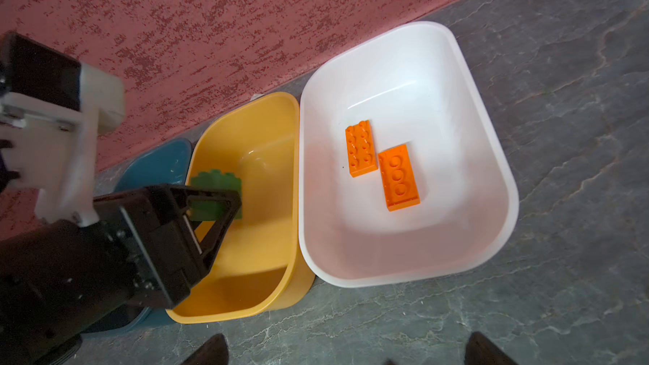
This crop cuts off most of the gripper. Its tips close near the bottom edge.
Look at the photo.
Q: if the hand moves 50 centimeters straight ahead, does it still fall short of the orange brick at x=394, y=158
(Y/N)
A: N.
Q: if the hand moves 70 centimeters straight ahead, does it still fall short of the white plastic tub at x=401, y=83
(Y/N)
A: N.
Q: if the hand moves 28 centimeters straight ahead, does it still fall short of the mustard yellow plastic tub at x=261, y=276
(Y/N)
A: N.
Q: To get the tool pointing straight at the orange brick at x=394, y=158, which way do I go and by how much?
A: Right by 5.7 centimeters, up by 1.7 centimeters.
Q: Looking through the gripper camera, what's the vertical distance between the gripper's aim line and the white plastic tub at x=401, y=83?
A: Up by 8.3 centimeters.
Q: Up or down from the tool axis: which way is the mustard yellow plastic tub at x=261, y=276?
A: Down.
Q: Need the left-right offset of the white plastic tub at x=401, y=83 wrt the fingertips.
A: Right by 7.6 centimeters.
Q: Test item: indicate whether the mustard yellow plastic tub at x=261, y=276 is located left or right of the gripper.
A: Left.
